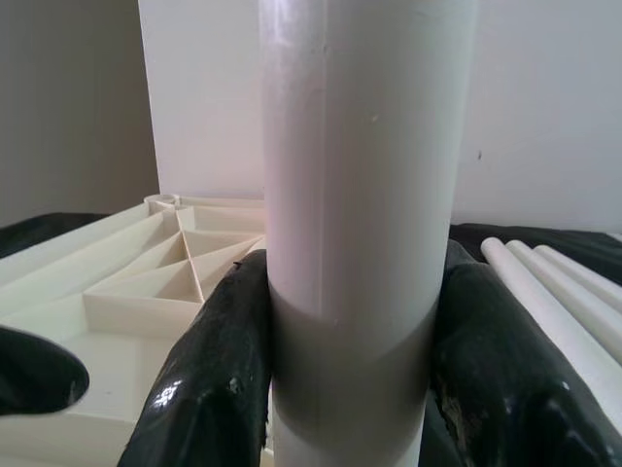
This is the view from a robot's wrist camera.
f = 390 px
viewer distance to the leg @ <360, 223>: 6 centimeters
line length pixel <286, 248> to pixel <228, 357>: 2 centimeters
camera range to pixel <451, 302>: 7 centimeters
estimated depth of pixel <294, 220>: 6 centimeters
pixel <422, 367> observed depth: 7 centimeters
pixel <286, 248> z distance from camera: 7 centimeters
